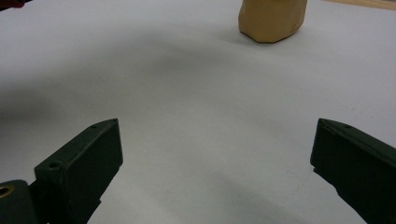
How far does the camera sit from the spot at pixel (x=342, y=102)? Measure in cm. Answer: 18.8 cm
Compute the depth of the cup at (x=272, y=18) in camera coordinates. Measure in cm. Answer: 23.4 cm
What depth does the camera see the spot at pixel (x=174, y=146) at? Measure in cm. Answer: 16.9 cm
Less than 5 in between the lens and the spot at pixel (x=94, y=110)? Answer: nope
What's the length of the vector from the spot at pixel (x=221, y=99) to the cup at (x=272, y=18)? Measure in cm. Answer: 12.0 cm
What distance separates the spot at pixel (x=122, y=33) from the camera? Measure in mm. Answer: 309 mm
